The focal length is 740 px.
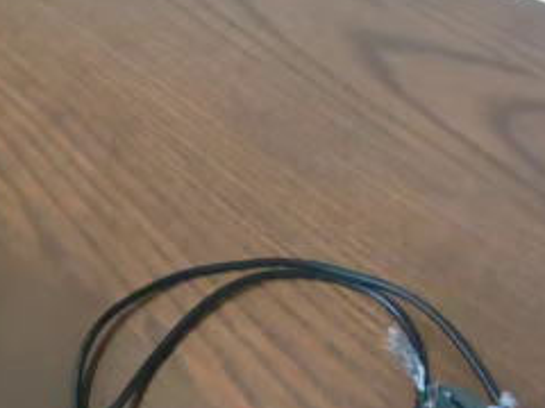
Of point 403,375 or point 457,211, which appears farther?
point 457,211

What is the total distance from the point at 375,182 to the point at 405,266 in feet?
0.179

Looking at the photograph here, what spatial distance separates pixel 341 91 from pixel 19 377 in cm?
25.9

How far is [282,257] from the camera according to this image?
0.399 m

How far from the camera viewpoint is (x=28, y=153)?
0.435 metres

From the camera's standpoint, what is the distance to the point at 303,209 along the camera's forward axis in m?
0.418

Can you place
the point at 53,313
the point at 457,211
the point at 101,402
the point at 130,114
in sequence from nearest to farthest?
the point at 101,402 < the point at 53,313 < the point at 457,211 < the point at 130,114

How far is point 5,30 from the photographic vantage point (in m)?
0.500

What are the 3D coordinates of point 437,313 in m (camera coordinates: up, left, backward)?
(-0.053, -0.076, -0.383)

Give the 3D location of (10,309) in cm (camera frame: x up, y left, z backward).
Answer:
(-5.6, 13.7, -37.0)

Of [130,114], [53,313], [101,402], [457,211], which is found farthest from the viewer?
[130,114]

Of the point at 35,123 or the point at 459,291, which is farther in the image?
the point at 35,123

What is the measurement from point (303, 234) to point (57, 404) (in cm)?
15.7

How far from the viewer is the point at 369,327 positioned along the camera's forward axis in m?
0.378

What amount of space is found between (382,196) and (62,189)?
0.592 ft

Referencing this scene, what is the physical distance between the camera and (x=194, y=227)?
407 millimetres

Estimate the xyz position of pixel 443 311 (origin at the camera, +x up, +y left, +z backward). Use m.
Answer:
(-0.052, -0.080, -0.386)

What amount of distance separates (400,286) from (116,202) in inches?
6.22

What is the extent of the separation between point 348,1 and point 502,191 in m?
0.177

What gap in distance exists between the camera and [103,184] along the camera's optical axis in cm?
42.3

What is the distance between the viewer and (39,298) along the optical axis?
0.376 metres

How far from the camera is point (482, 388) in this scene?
1.191 feet

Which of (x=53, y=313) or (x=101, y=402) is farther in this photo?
(x=53, y=313)
